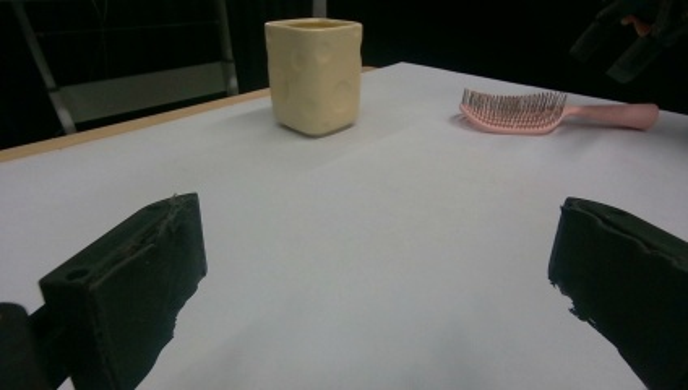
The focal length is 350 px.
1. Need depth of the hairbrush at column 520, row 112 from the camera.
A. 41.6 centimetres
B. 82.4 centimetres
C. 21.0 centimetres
A
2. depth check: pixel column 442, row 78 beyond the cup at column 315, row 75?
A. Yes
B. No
A
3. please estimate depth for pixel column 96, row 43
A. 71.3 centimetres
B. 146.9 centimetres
B
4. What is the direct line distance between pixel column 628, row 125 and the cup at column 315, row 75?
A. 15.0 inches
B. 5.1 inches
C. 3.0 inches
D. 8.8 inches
A
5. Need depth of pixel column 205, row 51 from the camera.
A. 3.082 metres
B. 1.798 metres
B
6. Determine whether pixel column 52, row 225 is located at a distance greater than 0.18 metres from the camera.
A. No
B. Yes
B
